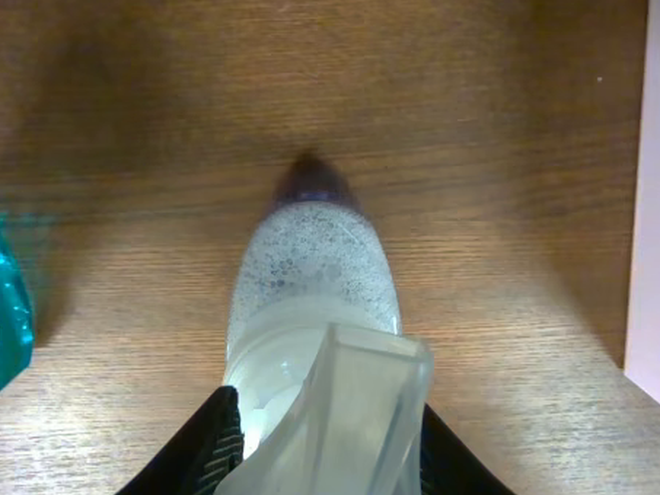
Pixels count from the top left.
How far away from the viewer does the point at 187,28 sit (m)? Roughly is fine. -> 0.20 meters
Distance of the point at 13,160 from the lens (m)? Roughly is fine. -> 0.21 meters
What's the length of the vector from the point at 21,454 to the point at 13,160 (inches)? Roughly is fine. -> 6 inches
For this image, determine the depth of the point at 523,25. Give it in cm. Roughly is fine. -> 20 centimeters
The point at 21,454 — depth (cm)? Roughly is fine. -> 25 centimeters
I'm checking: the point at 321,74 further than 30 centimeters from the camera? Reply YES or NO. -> NO
